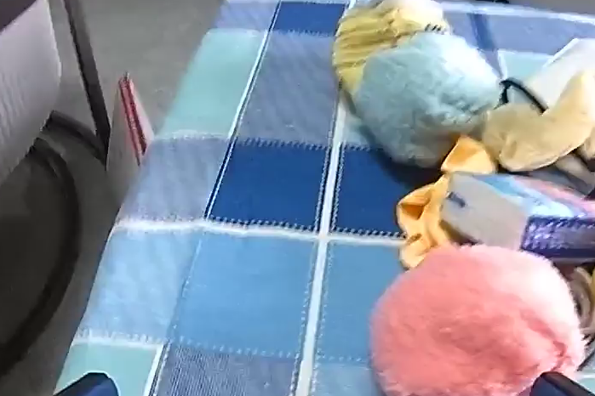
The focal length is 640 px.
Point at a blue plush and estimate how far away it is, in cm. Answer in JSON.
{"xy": [425, 93], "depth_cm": 30.2}
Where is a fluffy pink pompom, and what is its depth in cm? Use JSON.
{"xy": [467, 327], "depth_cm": 20.3}
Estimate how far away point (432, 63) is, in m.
0.30
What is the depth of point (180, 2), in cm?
131.1
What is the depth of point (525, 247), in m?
0.26
